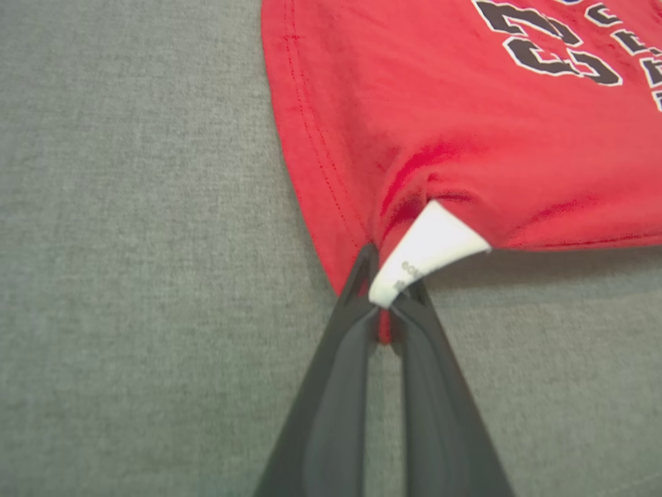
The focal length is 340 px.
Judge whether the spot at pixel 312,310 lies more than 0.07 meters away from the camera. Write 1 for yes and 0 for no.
1
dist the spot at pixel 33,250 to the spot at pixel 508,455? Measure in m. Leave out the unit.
0.182
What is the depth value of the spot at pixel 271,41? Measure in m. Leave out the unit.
0.167
